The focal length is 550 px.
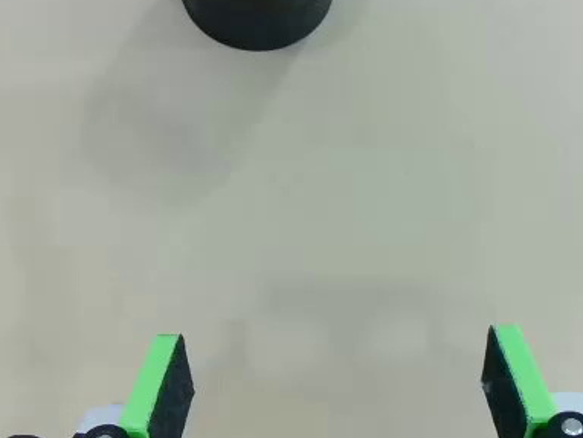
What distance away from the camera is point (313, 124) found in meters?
0.274

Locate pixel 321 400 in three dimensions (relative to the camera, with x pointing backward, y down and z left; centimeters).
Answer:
(-26.3, 8.9, -1.4)

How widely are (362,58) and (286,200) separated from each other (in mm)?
85

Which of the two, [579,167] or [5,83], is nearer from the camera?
[5,83]

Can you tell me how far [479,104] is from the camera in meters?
0.283

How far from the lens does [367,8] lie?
0.925ft

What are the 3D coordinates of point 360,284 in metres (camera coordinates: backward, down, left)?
(-0.269, 0.032, -0.034)

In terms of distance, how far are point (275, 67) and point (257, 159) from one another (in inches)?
1.91

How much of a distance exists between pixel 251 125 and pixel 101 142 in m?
0.076

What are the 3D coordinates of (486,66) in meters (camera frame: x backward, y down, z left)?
(-0.285, -0.084, -0.107)

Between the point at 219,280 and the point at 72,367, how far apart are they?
0.283 ft

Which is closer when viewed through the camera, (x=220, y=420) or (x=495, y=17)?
(x=220, y=420)

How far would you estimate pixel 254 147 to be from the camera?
27.0cm

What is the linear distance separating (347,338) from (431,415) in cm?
6.1

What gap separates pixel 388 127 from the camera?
0.277 metres

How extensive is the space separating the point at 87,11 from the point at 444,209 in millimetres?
216

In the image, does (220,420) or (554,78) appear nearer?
(220,420)

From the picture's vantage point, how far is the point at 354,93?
0.277m

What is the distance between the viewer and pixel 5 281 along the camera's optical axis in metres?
0.254

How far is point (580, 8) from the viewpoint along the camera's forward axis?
0.968ft

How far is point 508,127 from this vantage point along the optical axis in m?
0.283
